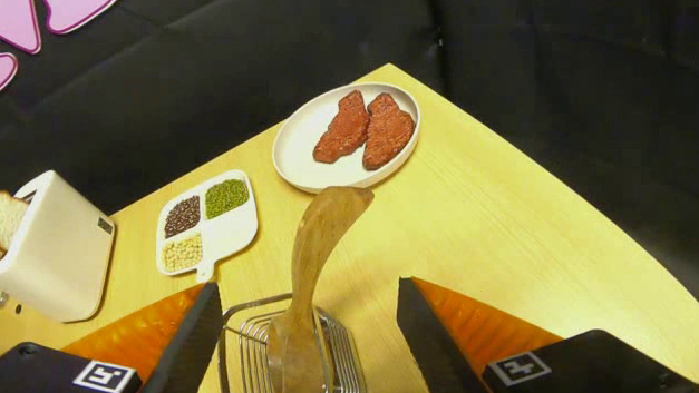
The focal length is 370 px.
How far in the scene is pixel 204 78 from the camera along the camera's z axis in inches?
22.14

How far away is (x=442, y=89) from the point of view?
86.6cm

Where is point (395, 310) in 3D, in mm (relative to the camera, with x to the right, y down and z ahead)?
(42, 114, 299)

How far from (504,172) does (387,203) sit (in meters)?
0.132

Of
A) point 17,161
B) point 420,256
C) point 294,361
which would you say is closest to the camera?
point 294,361

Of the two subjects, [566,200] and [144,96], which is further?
[144,96]

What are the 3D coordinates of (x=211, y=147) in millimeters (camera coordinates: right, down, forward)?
(-268, -103, 652)

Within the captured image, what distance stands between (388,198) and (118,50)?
1.646 feet

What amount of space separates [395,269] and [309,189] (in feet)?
0.475

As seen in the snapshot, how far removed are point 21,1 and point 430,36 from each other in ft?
2.818

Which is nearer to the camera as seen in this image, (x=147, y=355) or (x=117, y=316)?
(x=147, y=355)

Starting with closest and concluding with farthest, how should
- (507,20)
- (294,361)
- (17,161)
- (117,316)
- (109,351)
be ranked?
(109,351) < (294,361) < (117,316) < (17,161) < (507,20)

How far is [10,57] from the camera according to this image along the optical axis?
343 millimetres

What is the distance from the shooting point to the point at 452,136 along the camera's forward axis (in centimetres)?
41.5

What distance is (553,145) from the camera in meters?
0.785

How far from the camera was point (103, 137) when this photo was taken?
0.526 metres

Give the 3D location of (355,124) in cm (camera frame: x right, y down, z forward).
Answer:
(0.8, -10.5, 45.1)

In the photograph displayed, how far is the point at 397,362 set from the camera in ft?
0.867

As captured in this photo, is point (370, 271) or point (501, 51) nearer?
point (370, 271)

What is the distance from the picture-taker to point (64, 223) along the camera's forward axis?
1.237 feet

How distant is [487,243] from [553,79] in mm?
567

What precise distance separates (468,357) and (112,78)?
2.091 feet

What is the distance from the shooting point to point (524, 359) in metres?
0.079
